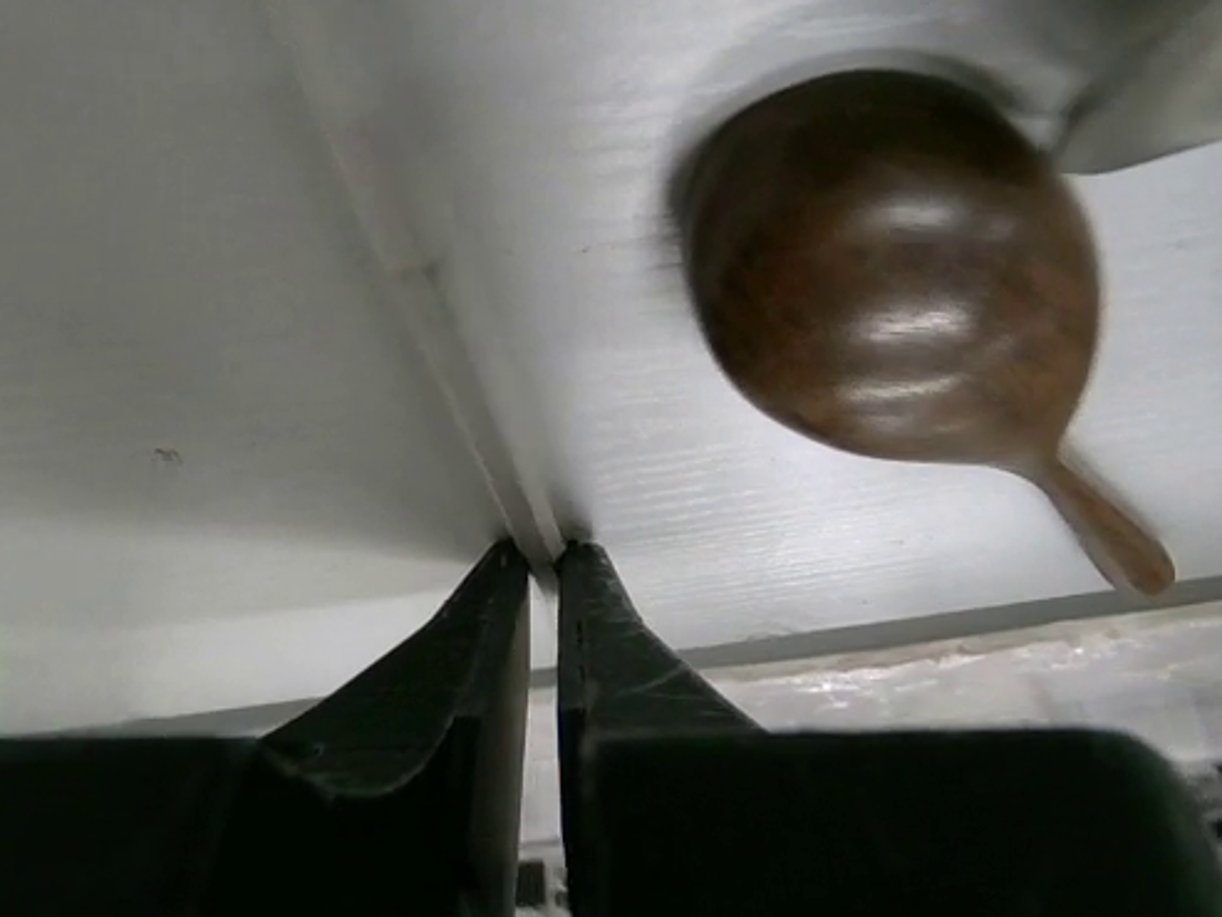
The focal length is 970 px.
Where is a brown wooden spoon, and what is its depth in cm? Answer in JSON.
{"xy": [896, 256], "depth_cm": 7.4}
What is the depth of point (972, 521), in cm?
16.1
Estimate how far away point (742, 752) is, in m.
0.033
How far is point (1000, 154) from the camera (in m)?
0.073
